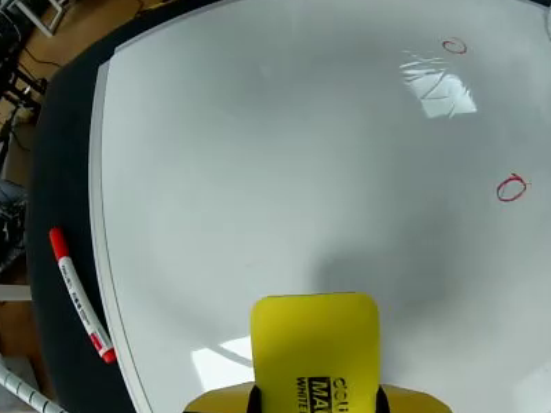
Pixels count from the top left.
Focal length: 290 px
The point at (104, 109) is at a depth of 27 cm.
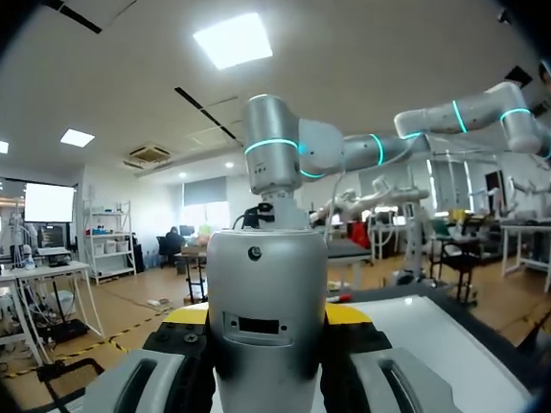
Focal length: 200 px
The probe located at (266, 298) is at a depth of 7 cm.
